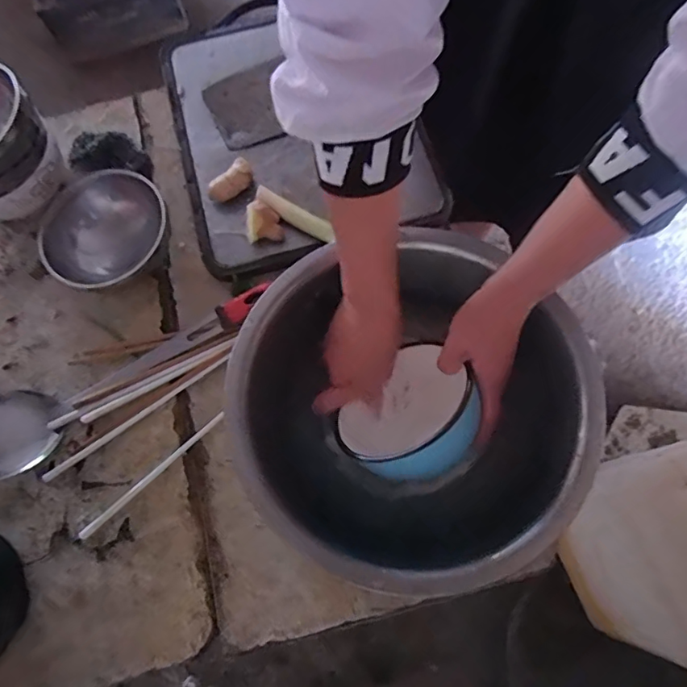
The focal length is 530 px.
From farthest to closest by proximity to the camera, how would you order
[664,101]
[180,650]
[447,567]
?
[180,650]
[447,567]
[664,101]

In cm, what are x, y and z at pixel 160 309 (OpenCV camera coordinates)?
(-21.5, -4.0, 61.8)

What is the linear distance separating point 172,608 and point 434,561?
0.27 metres

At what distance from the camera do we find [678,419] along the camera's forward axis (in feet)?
3.44

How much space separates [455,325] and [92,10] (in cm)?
142.6

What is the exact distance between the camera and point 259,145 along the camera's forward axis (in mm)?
673

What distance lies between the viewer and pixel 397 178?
0.40 meters

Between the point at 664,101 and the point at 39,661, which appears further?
the point at 39,661

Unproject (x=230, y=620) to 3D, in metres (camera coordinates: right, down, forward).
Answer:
(-0.107, 0.262, 0.499)

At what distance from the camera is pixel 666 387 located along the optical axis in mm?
1118

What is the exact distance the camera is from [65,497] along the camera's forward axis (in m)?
0.55

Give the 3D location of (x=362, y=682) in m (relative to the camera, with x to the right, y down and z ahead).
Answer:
(0.032, 0.569, 0.884)

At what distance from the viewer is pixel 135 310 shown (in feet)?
2.01

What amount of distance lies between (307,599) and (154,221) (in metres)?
0.43

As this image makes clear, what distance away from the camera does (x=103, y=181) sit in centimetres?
60.7

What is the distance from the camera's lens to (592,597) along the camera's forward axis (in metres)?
0.82

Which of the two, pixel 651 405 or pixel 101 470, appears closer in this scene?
pixel 101 470

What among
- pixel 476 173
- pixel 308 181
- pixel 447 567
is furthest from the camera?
pixel 476 173

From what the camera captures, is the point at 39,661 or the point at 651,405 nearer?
the point at 39,661

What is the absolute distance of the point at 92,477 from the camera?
0.56 metres

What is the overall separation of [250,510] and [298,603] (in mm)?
100

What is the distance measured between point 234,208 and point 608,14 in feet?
2.04

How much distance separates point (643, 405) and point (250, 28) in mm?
1001
